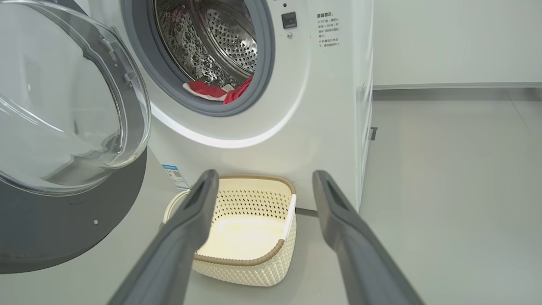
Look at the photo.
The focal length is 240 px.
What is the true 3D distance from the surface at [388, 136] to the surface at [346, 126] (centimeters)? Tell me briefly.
Close to 44.1 cm.
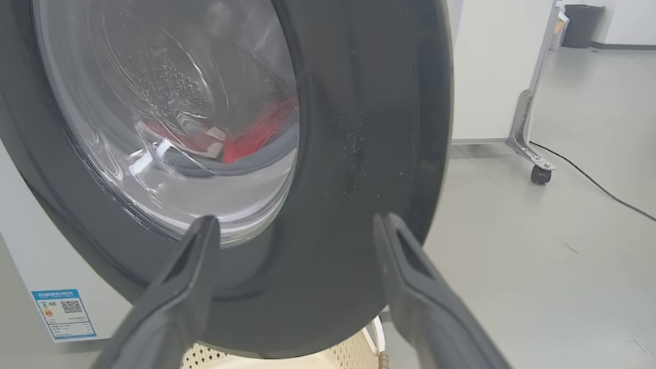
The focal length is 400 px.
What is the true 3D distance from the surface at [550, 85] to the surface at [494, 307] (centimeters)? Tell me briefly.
Close to 159.3 cm.
